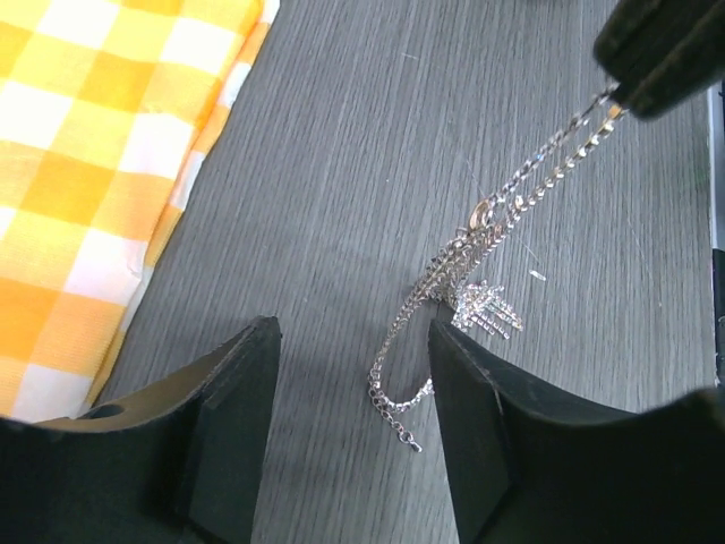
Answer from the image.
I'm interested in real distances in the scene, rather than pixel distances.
How far off is the point at (244, 502) from the point at (252, 192)? Tell me briefly.
Best guess: 0.122 meters.

Can you see whether the point at (45, 41) or the point at (442, 44) is farther from the camera? Tell me briefly.
The point at (442, 44).

Work out how far the point at (416, 508) is from the camera's viewpoint. Tell me briefly.
I'd say 0.165 meters.

Give the depth of the point at (252, 192) relative to the camera. Tell me briefly.
It's about 0.186 meters away.

Of the point at (244, 502) and the point at (435, 180), which sits deeper in the scene? Tell me briefly.
The point at (435, 180) is further.

I want to know how far the point at (416, 508) is from the point at (129, 244). Tell me briefly.
About 0.145 meters, straight-line.

camera to the point at (129, 244) distance pls
Tell me briefly.
It's about 0.164 meters away.

How far does the point at (442, 44) sit from the point at (45, 41)? Tell me briefly.
Close to 0.180 meters.

